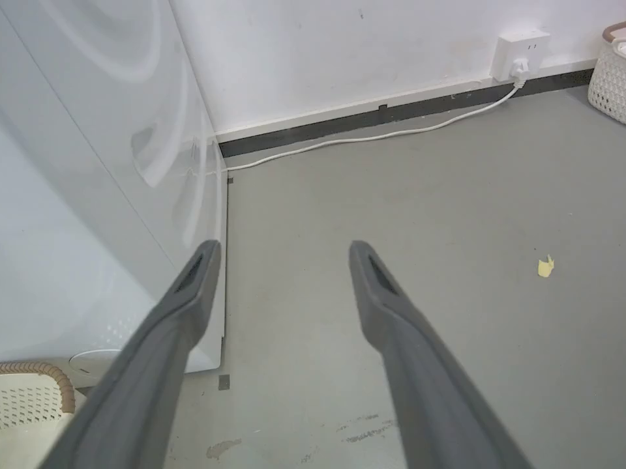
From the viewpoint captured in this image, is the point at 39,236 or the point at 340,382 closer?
the point at 39,236

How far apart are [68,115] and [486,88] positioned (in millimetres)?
846

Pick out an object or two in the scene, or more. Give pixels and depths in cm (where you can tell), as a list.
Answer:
- wall socket (520, 49): 70.6 cm
- white cable (383, 135)
- yellow scrap (545, 266): 52.1 cm

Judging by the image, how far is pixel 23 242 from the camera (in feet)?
0.66

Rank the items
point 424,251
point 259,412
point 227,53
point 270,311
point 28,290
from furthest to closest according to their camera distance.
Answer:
point 227,53
point 424,251
point 270,311
point 259,412
point 28,290

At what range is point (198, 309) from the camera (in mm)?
83

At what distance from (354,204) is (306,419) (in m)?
0.39

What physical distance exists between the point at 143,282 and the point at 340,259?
1.182ft

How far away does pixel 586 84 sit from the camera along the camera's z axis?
32.62 inches

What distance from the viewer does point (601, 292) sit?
48.5cm

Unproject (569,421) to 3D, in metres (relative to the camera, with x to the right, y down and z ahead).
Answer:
(0.296, 0.216, 0.388)

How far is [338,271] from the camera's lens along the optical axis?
0.55 m

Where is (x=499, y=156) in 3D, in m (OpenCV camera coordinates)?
(0.379, -0.161, 0.688)

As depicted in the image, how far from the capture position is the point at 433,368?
0.07 metres

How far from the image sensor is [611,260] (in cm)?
51.5

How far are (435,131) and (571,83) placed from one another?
14.94 inches

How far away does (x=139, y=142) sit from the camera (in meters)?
0.30

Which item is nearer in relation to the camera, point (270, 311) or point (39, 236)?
point (39, 236)
